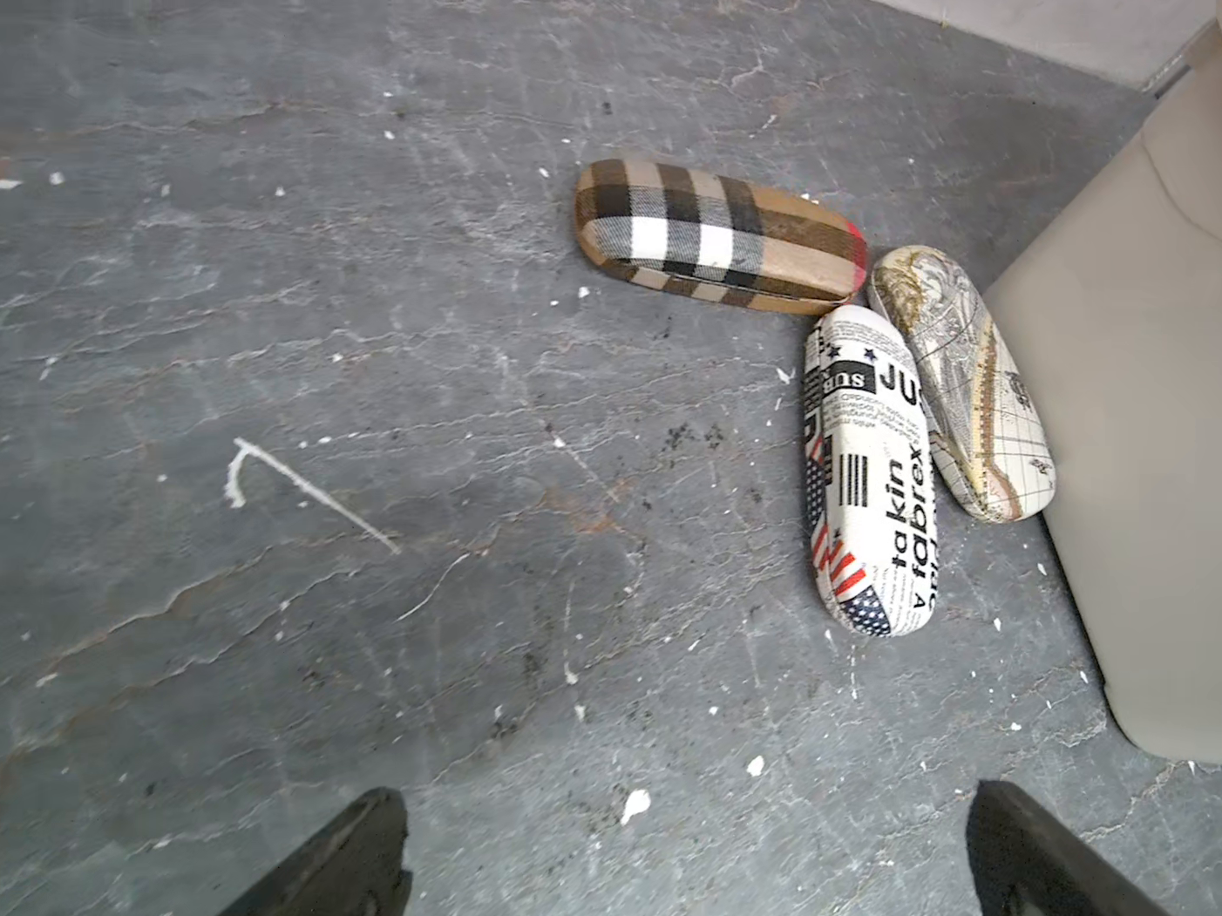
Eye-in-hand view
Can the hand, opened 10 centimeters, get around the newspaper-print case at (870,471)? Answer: yes
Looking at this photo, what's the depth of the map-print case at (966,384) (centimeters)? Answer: 31.2 centimeters
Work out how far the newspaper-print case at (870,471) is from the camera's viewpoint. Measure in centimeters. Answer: 26.3 centimeters
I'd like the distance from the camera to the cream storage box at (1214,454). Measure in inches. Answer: 10.0 inches
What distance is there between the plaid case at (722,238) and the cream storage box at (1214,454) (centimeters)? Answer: 23.5 centimeters
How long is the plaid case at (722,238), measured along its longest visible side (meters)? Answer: 0.155 meters
